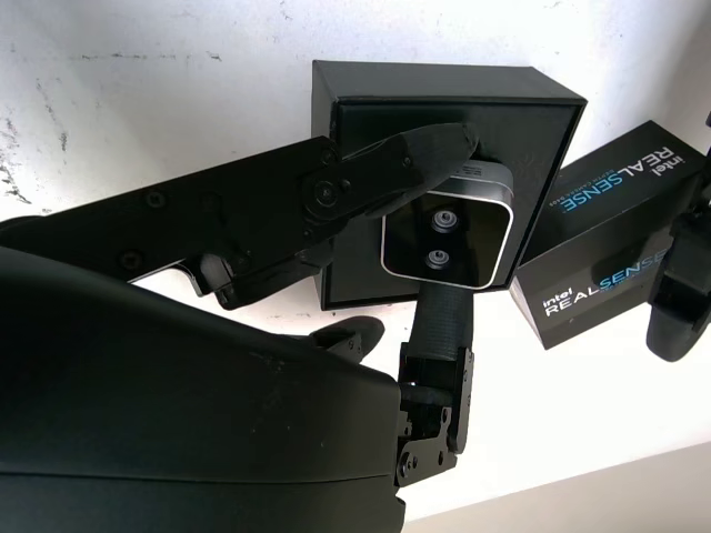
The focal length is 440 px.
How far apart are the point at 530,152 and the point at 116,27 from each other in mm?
137

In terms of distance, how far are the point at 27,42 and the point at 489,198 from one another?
145 mm

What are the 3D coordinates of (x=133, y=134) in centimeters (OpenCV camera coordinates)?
(-8.1, -4.6, 15.1)

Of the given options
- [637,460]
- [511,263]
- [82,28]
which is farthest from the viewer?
[637,460]

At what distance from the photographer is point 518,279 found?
19.6cm

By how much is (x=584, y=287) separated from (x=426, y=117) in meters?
0.134

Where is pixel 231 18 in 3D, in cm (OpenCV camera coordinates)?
(-4.1, -7.7, 13.4)

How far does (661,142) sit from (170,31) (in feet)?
0.649

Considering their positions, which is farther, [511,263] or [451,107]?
[511,263]

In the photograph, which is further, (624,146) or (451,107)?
(624,146)

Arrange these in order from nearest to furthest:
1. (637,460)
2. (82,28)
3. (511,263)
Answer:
(82,28) → (511,263) → (637,460)

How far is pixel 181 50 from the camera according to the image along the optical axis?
0.137 meters

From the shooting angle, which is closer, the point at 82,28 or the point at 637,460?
the point at 82,28

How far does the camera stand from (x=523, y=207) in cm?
16.6

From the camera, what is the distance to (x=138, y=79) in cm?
14.0

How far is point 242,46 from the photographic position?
0.140m

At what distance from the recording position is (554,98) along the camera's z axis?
0.138 meters

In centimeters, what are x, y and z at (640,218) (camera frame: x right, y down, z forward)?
(11.9, -2.1, 18.7)

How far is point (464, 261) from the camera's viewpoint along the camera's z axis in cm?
15.5

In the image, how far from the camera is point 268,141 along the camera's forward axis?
0.165 metres

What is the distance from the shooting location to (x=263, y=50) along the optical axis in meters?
0.142

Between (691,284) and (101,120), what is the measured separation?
0.244m

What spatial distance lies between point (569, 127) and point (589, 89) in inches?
1.99
